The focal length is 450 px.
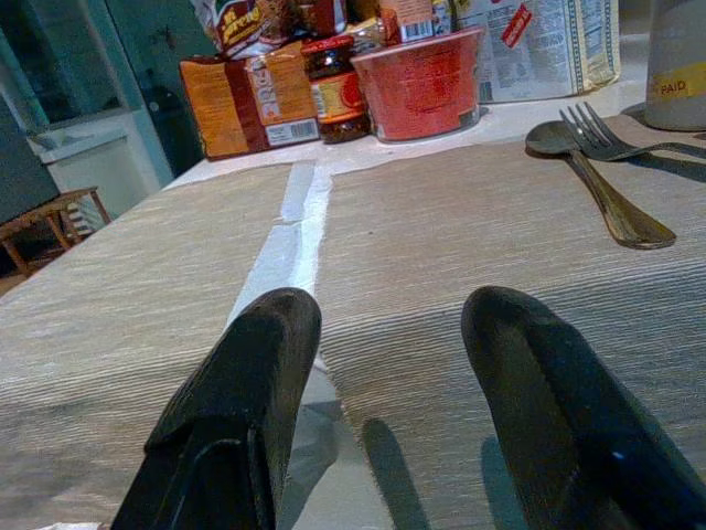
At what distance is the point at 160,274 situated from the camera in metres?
0.248

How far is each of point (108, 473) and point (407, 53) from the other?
36.3 cm

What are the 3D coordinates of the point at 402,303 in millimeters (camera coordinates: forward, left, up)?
(167, -18, -15)

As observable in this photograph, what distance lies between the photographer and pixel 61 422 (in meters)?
0.173

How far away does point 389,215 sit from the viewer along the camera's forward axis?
0.251 m

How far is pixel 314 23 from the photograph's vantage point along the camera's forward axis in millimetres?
498

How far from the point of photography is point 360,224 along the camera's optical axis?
0.249 metres

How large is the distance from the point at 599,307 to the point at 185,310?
0.551ft

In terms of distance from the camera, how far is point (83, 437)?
0.572ft

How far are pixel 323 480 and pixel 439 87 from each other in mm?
331

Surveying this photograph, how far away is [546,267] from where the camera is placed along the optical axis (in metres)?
0.166

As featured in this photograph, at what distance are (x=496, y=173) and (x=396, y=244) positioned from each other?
102 mm

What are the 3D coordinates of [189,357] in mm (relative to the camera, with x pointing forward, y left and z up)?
(166, 61, -35)

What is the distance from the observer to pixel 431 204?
9.94 inches

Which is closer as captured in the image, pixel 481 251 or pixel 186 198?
pixel 481 251

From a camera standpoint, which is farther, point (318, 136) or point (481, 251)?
point (318, 136)

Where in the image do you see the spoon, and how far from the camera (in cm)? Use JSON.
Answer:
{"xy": [590, 178], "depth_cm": 22.6}

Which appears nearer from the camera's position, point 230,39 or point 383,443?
point 383,443
